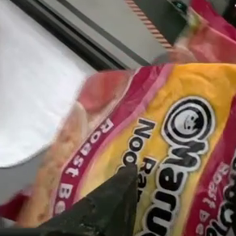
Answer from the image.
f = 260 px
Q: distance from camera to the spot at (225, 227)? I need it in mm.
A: 84 millimetres
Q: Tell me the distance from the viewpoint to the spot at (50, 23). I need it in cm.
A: 32.3 centimetres
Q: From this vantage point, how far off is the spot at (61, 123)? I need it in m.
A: 0.248 metres
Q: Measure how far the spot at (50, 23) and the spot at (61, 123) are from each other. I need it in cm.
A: 14.0 centimetres
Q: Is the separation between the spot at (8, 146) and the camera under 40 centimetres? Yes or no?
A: yes
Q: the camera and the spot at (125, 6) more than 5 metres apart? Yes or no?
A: no
